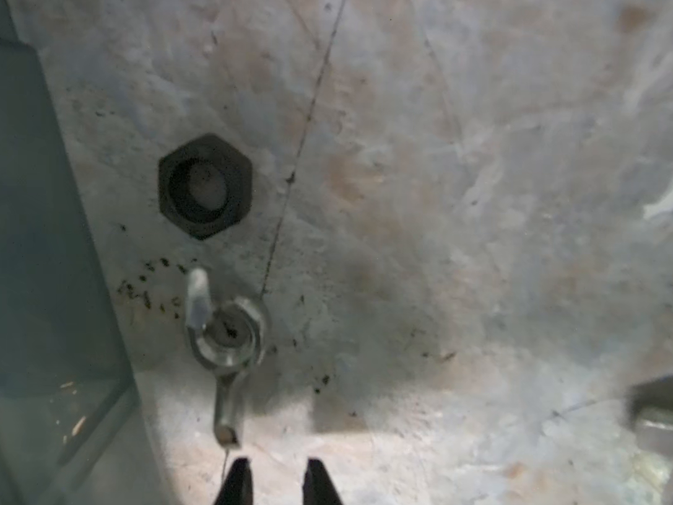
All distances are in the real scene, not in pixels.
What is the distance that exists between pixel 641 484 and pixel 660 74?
8.6 centimetres

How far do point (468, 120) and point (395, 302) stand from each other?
3.9cm

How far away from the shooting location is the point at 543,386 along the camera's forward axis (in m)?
0.103

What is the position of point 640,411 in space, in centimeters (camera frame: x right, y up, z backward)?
(6.6, -3.3, -10.4)

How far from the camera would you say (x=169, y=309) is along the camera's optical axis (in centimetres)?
9.9

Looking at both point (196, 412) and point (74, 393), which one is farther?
point (196, 412)

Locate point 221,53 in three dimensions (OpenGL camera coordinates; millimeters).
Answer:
(-24, 38, -81)

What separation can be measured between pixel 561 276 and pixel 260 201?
0.065 m

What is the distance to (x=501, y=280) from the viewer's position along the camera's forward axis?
0.095 m

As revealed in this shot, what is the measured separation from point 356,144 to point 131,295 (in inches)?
2.53

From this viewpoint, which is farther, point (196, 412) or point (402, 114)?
point (196, 412)

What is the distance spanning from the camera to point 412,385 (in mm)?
104

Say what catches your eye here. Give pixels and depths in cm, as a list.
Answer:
- black hex nut (205, 186): 8.5 cm
- tabletop (494, 147): 8.7 cm
- silver wing nut (225, 339): 10.1 cm

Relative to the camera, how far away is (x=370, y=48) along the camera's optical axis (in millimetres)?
81

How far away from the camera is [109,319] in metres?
0.092

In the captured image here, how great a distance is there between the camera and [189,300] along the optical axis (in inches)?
3.88

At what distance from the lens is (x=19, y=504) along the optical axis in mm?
62
